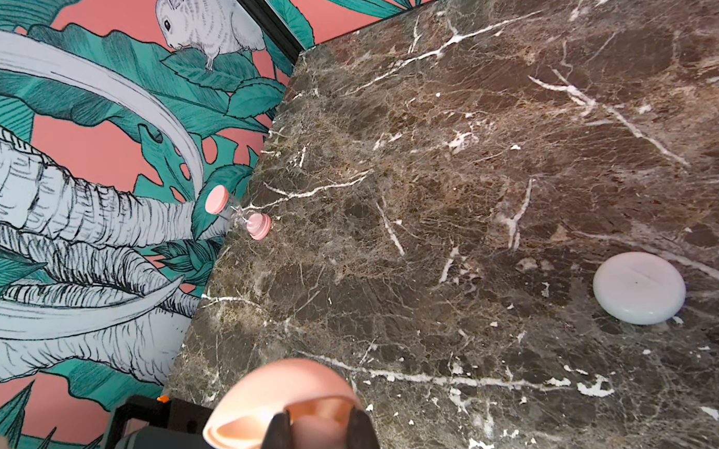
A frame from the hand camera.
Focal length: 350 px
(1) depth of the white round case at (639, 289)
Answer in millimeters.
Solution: 276 mm
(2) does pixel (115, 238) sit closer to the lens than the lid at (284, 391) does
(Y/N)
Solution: N
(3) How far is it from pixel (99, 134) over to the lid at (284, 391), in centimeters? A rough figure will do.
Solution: 57 cm
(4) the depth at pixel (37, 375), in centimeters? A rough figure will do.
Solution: 44 cm
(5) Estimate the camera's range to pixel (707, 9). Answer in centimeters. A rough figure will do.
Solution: 35 cm
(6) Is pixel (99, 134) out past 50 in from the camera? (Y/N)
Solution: N
